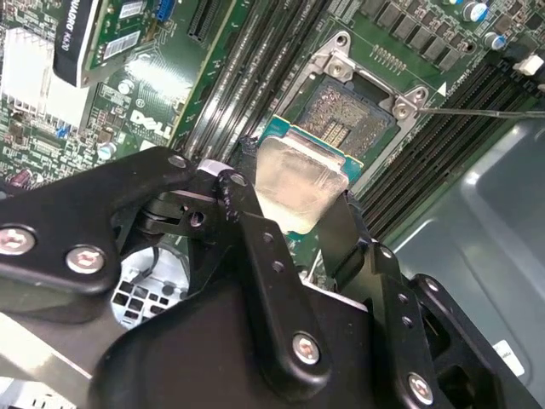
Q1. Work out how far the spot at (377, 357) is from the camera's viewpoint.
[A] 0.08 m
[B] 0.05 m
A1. A

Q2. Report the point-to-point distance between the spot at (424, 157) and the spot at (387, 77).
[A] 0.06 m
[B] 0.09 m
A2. A

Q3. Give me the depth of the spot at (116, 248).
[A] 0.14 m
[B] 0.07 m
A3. B

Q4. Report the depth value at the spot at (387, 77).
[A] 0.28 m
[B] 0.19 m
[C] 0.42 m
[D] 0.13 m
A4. B

